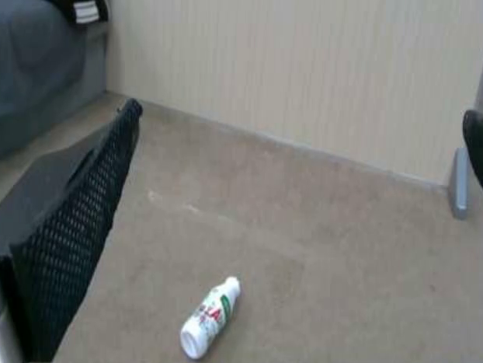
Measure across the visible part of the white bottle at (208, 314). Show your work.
Physical size ≈ 5.2 cm
Opposite edges: (198, 307), (225, 326)
Size in pixels = √((225 - 198)² + (326 - 307)²) = 33 px
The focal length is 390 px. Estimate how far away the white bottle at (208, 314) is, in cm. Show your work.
Distance from the camera = focal length × physical size / size in pixels = 390 × 5.2 / 33 = 61.5 cm
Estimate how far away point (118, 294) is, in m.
0.702
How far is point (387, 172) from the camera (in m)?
1.241
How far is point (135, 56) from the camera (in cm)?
132.1
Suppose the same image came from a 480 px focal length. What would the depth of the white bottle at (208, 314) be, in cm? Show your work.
Distance from the camera = focal length × physical size / size in pixels = 480 × 5.2 / 33 = 75.6 cm
